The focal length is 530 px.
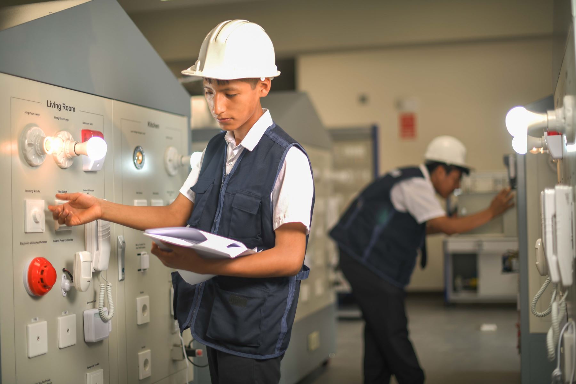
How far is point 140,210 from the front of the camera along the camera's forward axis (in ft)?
5.03

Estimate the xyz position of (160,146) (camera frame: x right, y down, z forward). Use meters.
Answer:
(-0.48, -0.17, 2.00)

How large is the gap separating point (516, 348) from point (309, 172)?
3.37 metres

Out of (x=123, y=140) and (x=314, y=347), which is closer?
(x=123, y=140)

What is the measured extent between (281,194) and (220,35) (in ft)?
1.47

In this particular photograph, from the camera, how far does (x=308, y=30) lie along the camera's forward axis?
677 centimetres

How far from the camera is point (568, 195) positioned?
119 centimetres

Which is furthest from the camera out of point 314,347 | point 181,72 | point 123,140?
point 314,347

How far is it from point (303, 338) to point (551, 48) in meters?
2.16

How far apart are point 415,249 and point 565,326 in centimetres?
168

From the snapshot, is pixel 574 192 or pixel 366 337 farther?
pixel 366 337

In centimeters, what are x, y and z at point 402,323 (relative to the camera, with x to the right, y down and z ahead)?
(61, 70, 284)

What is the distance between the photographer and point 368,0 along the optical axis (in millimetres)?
6422

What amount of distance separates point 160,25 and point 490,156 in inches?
218

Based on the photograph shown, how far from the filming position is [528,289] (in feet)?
8.09

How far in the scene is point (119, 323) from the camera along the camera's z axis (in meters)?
1.76

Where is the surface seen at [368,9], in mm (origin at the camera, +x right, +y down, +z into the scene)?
(980, -2228, 6516)

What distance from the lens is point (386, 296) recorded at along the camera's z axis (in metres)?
2.86

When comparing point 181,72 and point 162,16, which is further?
point 162,16

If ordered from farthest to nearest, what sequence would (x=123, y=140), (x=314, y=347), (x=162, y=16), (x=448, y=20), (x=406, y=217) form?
(x=448, y=20) → (x=314, y=347) → (x=406, y=217) → (x=162, y=16) → (x=123, y=140)

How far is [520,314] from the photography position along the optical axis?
8.34 feet

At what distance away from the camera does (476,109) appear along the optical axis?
6785mm

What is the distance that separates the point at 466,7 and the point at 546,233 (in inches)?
133
